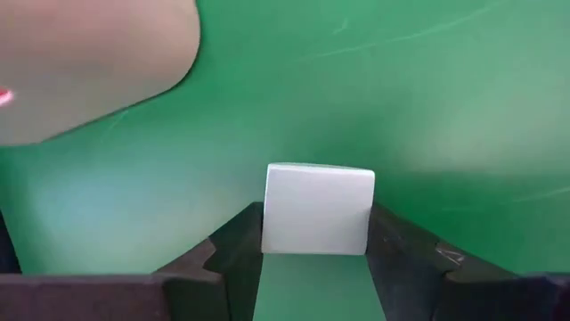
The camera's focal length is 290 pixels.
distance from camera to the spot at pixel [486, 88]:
9.1 centimetres
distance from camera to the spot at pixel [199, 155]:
12.1 centimetres
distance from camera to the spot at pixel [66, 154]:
14.2 centimetres
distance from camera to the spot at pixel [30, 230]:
15.5 centimetres
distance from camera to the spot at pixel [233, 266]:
6.5 centimetres
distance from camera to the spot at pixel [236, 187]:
11.8 centimetres
